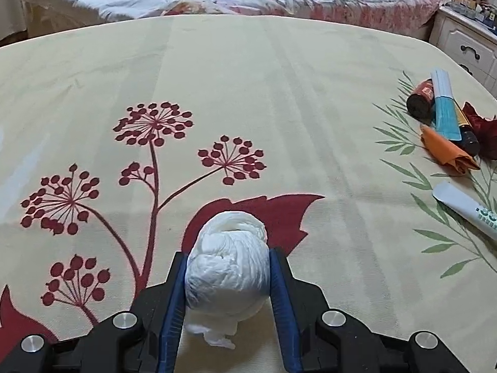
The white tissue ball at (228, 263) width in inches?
1.1
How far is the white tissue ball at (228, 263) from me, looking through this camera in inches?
3.8
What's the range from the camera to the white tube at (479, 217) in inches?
6.0
